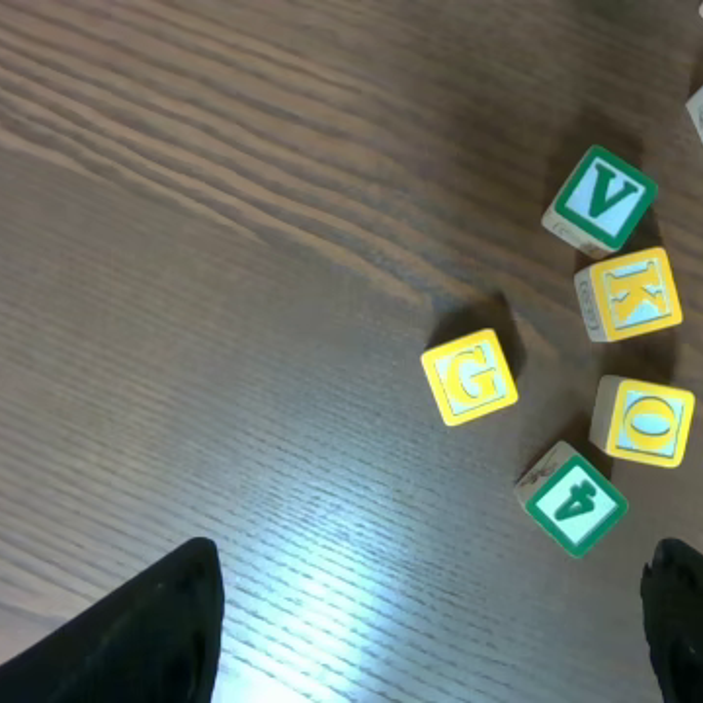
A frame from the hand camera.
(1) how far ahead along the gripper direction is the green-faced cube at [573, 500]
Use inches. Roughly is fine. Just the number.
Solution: 5
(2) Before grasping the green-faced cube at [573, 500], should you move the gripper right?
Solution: yes
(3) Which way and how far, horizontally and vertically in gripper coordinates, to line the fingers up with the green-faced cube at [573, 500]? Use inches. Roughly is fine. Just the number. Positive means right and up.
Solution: [2, -3]
